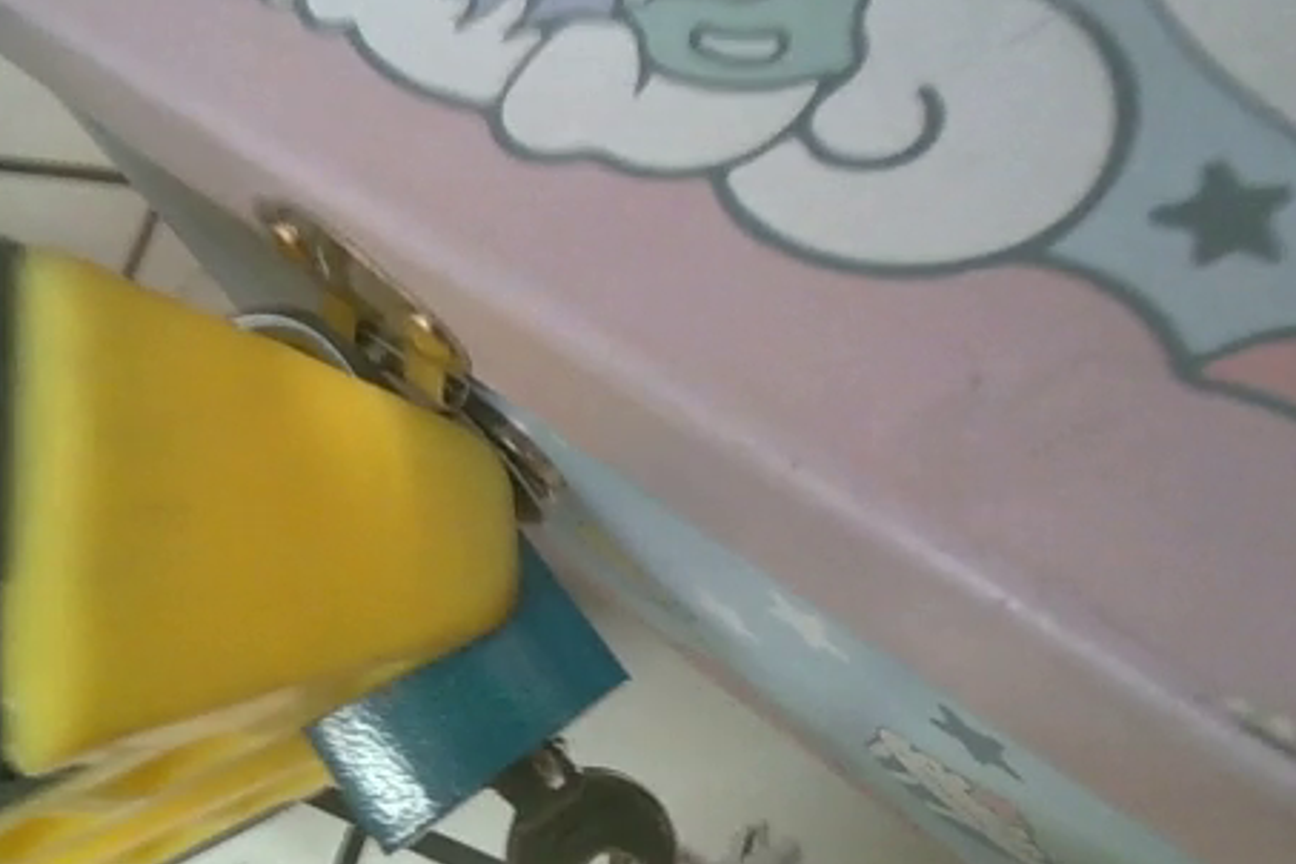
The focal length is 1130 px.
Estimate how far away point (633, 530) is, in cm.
9.4
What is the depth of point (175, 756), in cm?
7.9
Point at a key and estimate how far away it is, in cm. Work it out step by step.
Location: (582, 816)
Endpoints: (508, 854), (672, 831)
Span in the image = sqrt((672 - 508)^2 + (854 - 831)^2) = 166 px
Real span: about 1.4 cm
Depth = focal length * real span / span in the image = 1130 * 1.4 / 166 = 9.5 cm
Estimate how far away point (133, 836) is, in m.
0.09
